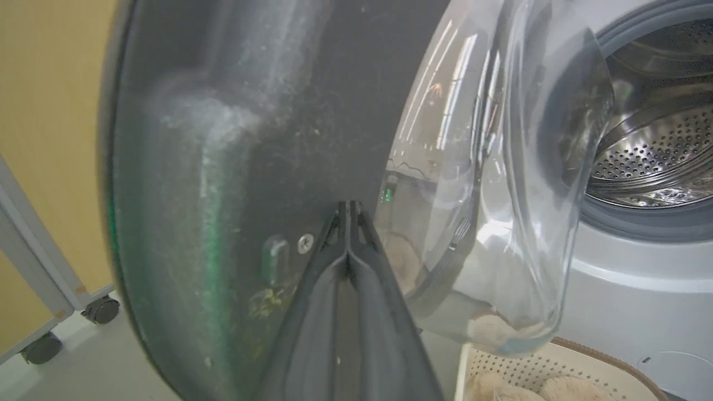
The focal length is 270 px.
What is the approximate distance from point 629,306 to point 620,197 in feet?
0.654

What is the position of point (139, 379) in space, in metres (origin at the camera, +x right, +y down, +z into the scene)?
(-0.426, 0.372, 0.523)

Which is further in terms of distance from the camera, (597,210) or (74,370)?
(74,370)

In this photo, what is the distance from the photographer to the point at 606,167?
0.414 meters

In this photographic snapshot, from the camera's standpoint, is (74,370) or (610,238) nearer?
(610,238)

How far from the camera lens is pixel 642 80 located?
1.143ft

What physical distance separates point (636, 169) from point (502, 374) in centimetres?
40.2

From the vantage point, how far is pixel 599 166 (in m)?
0.418

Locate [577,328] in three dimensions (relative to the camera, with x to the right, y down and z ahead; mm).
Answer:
(444, 265, 513)

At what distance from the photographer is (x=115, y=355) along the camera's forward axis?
0.574 m

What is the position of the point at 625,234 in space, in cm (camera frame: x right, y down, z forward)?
(44.1, 6.5, 41.7)

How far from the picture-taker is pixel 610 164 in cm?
41.0

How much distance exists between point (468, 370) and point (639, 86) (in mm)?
492

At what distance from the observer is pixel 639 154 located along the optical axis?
0.385 meters

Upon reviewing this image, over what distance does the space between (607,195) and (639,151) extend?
7.8cm

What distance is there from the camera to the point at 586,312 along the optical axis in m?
0.490

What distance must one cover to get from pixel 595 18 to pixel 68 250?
2.911 ft

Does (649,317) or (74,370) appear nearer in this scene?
(649,317)

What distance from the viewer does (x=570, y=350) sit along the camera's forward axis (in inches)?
17.13

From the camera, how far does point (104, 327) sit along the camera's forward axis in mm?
638

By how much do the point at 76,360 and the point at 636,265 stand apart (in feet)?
3.652
